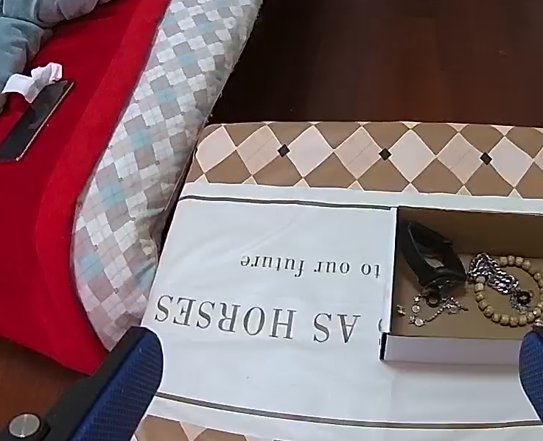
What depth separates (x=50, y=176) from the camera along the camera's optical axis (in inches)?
20.15

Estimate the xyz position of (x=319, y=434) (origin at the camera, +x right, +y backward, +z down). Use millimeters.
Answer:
(36, -358, 185)

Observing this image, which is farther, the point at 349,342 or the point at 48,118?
the point at 48,118

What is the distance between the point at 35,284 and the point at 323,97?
0.963 meters

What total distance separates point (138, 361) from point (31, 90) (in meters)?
0.646

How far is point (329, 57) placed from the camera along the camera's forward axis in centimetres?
135.2

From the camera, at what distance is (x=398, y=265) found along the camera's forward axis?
1.414 feet

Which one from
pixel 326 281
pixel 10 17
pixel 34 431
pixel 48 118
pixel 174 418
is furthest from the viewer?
pixel 10 17

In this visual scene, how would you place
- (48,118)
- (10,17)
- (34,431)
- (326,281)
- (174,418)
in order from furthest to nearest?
(10,17) → (48,118) → (326,281) → (174,418) → (34,431)

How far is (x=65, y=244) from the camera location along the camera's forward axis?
0.485m

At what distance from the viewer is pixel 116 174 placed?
538 mm

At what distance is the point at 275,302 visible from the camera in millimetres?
436

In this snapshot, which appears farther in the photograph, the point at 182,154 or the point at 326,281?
the point at 182,154

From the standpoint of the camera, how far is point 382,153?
516 mm

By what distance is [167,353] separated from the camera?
1.390 feet

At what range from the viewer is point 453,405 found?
0.348m

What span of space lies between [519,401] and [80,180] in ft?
1.721

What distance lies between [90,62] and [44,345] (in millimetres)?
444

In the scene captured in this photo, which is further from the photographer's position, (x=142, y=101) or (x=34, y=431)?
(x=142, y=101)

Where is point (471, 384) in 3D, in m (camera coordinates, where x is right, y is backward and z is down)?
(0.173, -0.354, 0.149)

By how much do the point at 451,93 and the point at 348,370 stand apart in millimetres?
1043

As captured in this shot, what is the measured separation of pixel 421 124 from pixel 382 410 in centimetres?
34.6

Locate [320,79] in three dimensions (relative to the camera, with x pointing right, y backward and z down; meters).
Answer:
(0.141, -1.299, -0.422)
